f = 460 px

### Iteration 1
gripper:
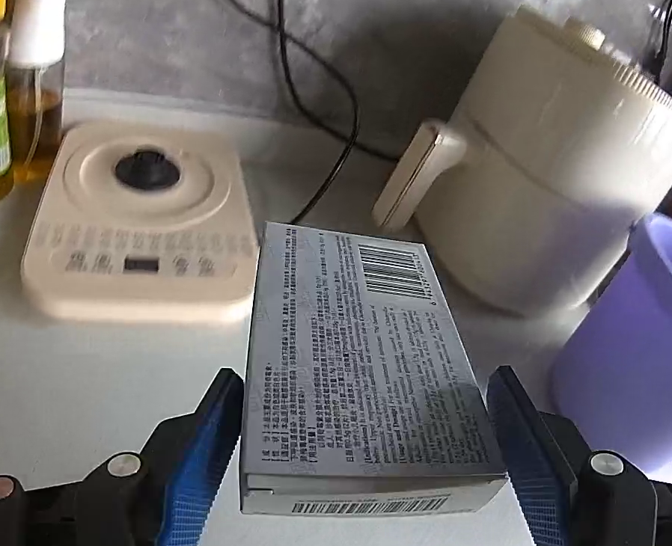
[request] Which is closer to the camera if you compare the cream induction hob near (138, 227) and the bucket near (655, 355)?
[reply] bucket

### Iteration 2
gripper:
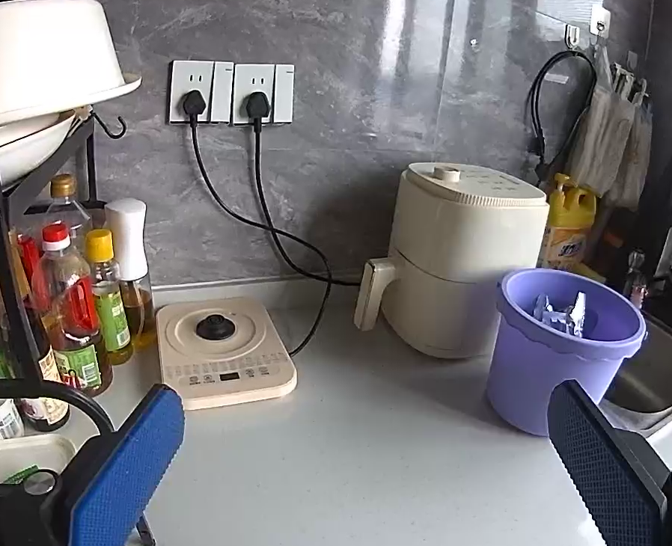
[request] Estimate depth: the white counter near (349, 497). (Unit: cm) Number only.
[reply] 43.5
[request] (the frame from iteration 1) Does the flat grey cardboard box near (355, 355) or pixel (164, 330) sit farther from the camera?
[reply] pixel (164, 330)
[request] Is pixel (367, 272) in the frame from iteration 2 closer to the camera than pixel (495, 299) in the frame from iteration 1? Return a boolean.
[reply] false
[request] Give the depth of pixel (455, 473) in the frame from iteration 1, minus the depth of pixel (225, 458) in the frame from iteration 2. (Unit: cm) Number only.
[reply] -37.4
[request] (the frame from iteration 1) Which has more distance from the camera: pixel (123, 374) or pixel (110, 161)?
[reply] pixel (110, 161)
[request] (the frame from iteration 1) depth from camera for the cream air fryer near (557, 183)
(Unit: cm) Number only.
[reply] 33.3
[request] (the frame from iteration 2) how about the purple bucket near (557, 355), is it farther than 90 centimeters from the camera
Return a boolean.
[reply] false
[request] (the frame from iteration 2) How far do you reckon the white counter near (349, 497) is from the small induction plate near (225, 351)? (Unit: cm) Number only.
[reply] 26.1
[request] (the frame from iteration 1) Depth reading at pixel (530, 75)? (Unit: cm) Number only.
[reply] 33.0
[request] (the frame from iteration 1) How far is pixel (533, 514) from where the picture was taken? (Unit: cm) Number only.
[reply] 7.6
